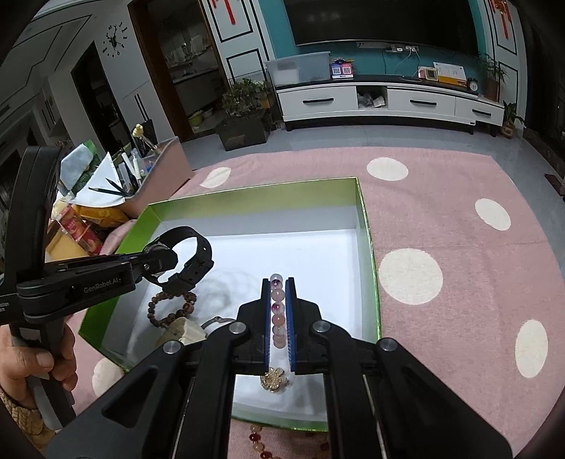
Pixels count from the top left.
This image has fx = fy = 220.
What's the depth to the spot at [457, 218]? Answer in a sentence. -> The camera is separated from the spot at [457, 218] by 21.7 centimetres.
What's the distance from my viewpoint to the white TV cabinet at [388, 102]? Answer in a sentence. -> The white TV cabinet at [388, 102] has a depth from the camera of 127.4 centimetres.
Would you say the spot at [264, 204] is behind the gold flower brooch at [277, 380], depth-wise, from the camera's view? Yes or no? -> Yes
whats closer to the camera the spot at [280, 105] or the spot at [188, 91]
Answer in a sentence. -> Comparing how far the spot at [280, 105] and the spot at [188, 91] are from the camera, the nearer is the spot at [280, 105].
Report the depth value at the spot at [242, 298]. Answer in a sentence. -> In this image, the depth of the spot at [242, 298] is roughly 21.8 centimetres.
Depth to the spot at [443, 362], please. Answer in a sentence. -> The range from the camera to the spot at [443, 362] is 12.0 centimetres.
